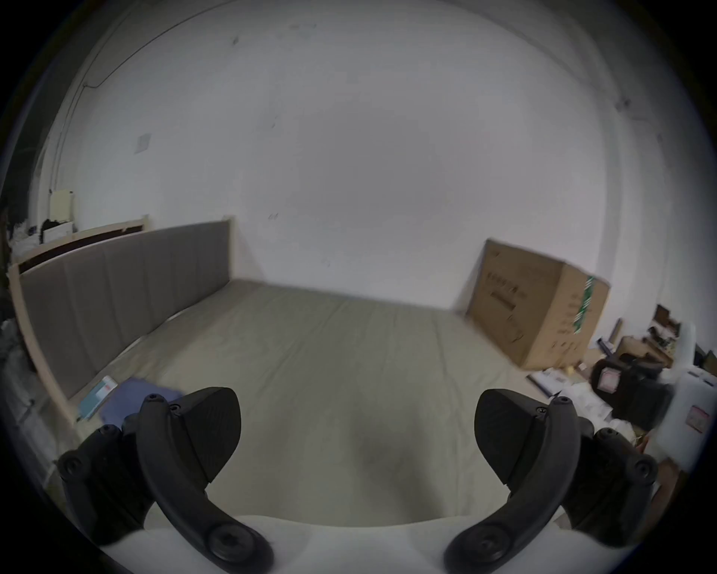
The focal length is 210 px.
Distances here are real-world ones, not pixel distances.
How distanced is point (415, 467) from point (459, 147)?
4.573ft

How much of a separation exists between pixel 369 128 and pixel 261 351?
115.6cm

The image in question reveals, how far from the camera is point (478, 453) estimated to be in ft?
1.154

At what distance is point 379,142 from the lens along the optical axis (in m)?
0.952

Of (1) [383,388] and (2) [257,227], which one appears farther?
(2) [257,227]

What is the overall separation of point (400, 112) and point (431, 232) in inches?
27.98

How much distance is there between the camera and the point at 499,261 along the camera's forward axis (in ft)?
3.233

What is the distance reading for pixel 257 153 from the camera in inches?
37.54

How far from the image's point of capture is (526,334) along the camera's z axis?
71.2cm

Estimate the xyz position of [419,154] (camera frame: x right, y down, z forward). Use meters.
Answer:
(0.324, -0.721, 0.970)

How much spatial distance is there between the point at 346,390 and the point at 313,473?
250mm

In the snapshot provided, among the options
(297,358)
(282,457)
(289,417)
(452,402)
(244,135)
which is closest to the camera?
(282,457)

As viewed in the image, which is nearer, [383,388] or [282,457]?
[282,457]

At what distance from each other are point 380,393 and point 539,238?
146.2 centimetres

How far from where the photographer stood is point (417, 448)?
1.229 ft

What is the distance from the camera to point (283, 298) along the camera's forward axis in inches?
40.08

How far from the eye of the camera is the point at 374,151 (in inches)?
38.21

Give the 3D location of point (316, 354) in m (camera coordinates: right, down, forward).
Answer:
(-0.137, 0.214, 0.651)

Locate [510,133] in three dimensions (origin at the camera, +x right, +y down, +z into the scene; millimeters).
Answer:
(965, -981, 880)

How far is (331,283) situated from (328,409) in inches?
32.30

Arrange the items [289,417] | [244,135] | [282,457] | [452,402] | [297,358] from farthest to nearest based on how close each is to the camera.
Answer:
[244,135] → [297,358] → [452,402] → [289,417] → [282,457]

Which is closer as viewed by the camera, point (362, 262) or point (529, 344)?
point (529, 344)

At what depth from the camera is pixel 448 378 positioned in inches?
24.44
